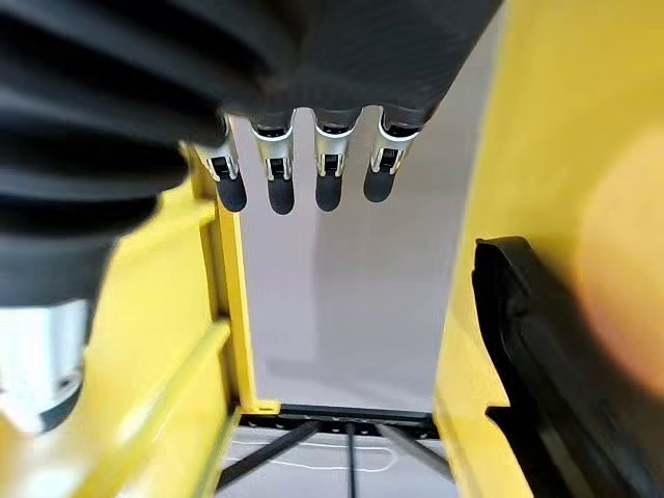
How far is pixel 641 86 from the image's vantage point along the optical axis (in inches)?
7.27

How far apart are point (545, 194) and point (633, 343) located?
143 mm

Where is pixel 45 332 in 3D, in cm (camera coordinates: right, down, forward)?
(-10.0, 2.5, 12.1)

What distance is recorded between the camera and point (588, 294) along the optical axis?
0.229 meters

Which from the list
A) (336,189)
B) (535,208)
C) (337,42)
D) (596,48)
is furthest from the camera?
(535,208)

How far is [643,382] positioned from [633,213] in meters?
0.098

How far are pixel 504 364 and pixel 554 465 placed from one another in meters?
0.063

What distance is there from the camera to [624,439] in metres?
0.172

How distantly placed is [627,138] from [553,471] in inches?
8.26

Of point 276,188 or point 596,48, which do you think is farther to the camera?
point 596,48

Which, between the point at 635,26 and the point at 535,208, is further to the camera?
the point at 535,208

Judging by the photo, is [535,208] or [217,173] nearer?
[217,173]

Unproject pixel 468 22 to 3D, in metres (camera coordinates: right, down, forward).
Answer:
(0.030, -0.047, 0.064)

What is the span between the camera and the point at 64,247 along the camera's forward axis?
0.075m

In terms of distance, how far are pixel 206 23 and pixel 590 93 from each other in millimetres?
290

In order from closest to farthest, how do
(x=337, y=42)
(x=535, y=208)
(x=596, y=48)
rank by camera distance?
(x=337, y=42) < (x=596, y=48) < (x=535, y=208)

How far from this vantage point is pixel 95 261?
90mm

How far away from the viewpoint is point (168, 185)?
0.075 metres

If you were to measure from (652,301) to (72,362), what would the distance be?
0.295 meters

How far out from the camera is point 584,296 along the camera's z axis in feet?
0.766

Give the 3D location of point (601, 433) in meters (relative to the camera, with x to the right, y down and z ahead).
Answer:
(0.159, 0.094, 0.180)

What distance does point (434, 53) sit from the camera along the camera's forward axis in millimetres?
69

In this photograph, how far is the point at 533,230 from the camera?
0.297m
